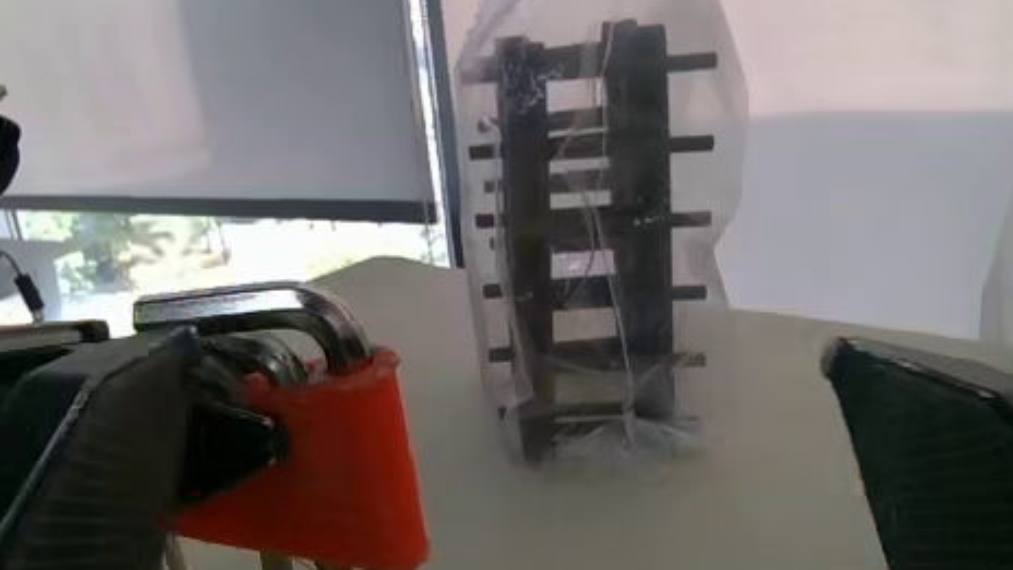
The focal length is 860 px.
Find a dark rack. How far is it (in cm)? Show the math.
Position in the image: (625, 136)
Edges: (591, 42), (591, 424)
Apparent size = 424 − 42 = 382 px
True size ≈ 19.0 cm
Depth = focal length × true size ÷ apparent size = 860 × 19.0 ÷ 382 = 42.8 cm
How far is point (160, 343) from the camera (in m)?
0.094
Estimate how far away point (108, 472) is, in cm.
7.4
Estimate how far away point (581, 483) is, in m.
0.411
